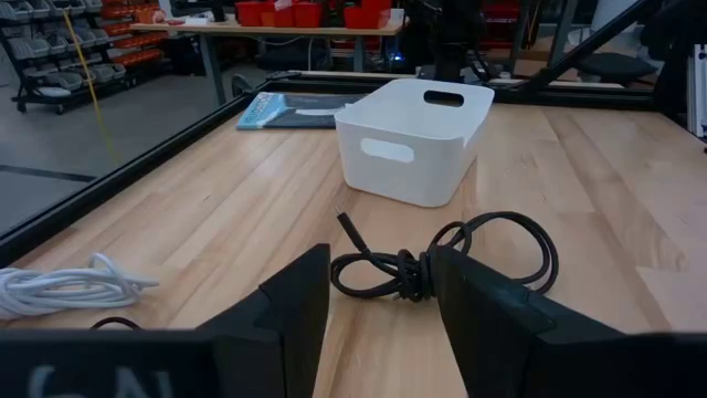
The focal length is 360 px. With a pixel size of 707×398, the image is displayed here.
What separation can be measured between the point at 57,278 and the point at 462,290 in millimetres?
304

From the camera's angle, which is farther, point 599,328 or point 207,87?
point 207,87

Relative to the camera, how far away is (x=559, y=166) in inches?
18.00

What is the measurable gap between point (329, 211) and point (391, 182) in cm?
7.5

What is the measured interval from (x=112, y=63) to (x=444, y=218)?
473.6 centimetres

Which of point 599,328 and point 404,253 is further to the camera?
point 404,253

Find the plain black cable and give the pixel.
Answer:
(413, 276)

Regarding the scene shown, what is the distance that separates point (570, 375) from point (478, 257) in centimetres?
27.6

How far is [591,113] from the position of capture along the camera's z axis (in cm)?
62.6

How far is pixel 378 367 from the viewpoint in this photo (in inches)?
9.00

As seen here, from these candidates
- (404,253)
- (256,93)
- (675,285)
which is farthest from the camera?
(256,93)

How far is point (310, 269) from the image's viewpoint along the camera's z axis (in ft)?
0.281

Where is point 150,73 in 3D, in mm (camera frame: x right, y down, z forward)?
(-2561, -1608, 4413)

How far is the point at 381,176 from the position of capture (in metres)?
0.397

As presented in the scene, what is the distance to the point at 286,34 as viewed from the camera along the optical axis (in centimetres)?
240.0

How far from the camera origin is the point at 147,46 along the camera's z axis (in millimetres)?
4325

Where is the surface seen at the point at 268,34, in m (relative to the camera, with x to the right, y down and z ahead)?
(-0.594, -1.140, 2.416)

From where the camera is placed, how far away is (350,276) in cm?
29.6

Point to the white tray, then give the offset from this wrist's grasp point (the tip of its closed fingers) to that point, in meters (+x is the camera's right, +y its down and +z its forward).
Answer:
[409,139], offset (0.042, -0.082, 0.246)
